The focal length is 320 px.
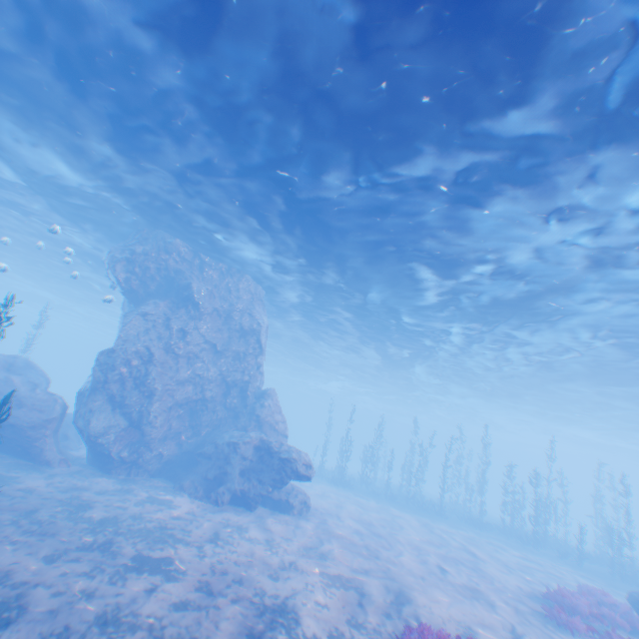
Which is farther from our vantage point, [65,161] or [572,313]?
[572,313]

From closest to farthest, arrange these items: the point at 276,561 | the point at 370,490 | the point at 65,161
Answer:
the point at 276,561
the point at 65,161
the point at 370,490

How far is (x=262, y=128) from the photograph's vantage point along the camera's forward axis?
10602 millimetres

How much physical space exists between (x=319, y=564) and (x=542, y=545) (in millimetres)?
23727

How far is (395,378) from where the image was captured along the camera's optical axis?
133ft

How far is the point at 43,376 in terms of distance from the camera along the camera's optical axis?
17.4 m

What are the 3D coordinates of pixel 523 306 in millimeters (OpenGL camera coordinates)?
(10834, 715, -16953)

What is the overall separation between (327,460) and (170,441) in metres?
46.0

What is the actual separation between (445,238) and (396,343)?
1545 centimetres

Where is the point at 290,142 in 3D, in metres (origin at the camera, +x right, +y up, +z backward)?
(-1.00, 6.02, -10.85)

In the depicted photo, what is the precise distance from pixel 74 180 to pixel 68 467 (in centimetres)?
1378

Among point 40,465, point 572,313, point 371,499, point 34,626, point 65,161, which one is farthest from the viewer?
point 371,499

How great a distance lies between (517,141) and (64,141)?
17279 mm

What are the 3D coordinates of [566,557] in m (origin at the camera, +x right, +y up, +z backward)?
(18.05, -17.40, -23.34)

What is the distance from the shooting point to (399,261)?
15.9 m

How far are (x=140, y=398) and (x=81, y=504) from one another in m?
5.52

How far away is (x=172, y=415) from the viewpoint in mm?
16953

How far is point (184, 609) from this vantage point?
6516mm

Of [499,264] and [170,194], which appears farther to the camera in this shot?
[170,194]

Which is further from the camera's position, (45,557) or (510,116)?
(510,116)

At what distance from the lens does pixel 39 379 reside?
1677 cm

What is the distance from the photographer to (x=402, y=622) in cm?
817

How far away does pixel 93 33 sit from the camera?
9.03 meters
